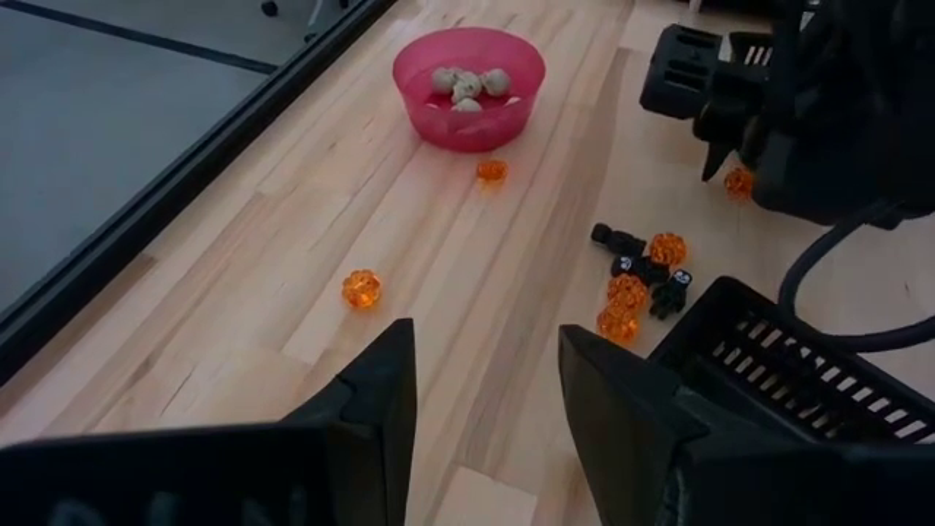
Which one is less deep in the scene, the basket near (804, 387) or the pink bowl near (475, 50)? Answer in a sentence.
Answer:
The basket is closer.
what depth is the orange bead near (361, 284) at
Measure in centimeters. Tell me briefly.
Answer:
Around 28.7 centimeters.
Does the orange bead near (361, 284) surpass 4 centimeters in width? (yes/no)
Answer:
no
